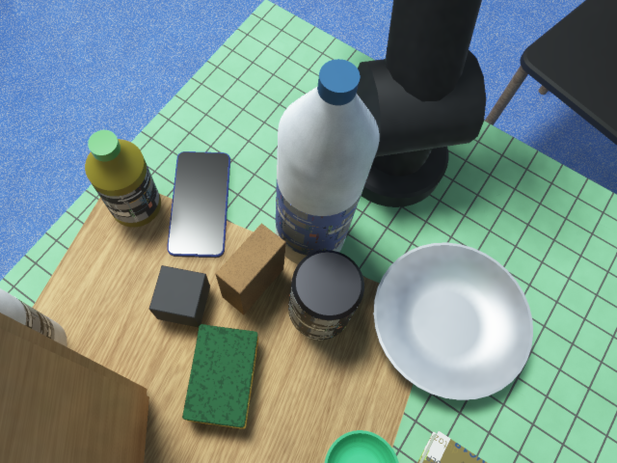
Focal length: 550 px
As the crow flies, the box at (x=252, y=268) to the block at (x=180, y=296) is ninety-three millimetres.
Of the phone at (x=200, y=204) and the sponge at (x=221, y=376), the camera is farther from the phone.
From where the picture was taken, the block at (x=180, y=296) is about five hundred ninety-four millimetres away.
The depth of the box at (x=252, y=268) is five hundred sixty-six millimetres.
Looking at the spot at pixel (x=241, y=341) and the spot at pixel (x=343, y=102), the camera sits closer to the spot at pixel (x=343, y=102).
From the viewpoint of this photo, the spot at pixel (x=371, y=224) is six hundred ninety-nine millimetres away.
